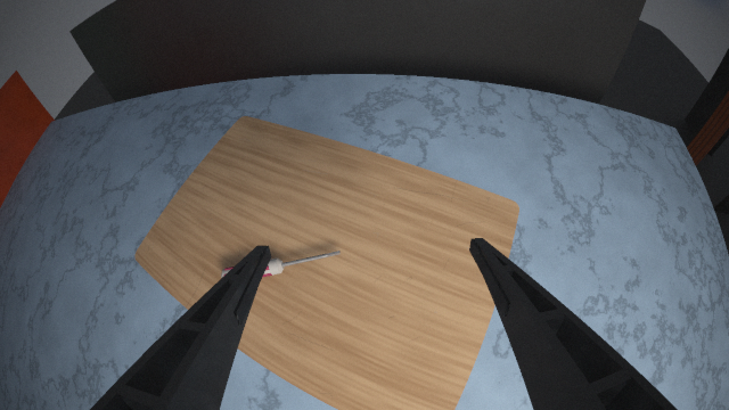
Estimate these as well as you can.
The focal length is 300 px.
<question>Which is nearer to the camera, would you say: the screwdriver at (278, 265) or the spot at pixel (436, 49)?</question>
<answer>The screwdriver at (278, 265) sits closer.</answer>
<question>The spot at pixel (327, 311) closer than 34 centimetres to the lens?</question>
<answer>Yes</answer>
<question>Taking depth into account, what's the distance between the screwdriver at (278, 265) and the spot at pixel (72, 330)? I need it in centimeters.</question>
<answer>The distance is about 29.3 centimetres.</answer>
<question>So how far away from us is the spot at pixel (111, 259) in this picture? I need it in centimeters.</question>
<answer>It's 24.9 centimetres away.</answer>
<question>What's the depth of the spot at pixel (584, 237) in this frame? I need it in centimeters.</question>
<answer>Its depth is about 22.3 centimetres.</answer>
<question>what is distance of the spot at pixel (325, 298) to the camera
I need it in centimeters.</question>
<answer>Roughly 21.8 centimetres.</answer>
<question>Estimate the camera's range to the spot at pixel (353, 237). I need it in centimeters.</question>
<answer>Close to 24.4 centimetres.</answer>
<question>how far away is the spot at pixel (584, 237) from the spot at pixel (111, 259)
I need it in centimeters.</question>
<answer>Estimated: 49.9 centimetres.</answer>
